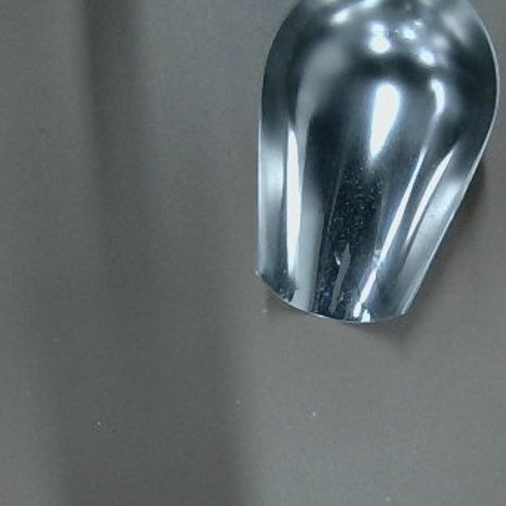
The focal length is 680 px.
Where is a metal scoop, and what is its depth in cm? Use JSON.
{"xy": [382, 85], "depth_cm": 29.0}
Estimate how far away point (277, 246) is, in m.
0.301
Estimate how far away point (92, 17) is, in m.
0.311
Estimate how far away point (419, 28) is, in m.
0.283
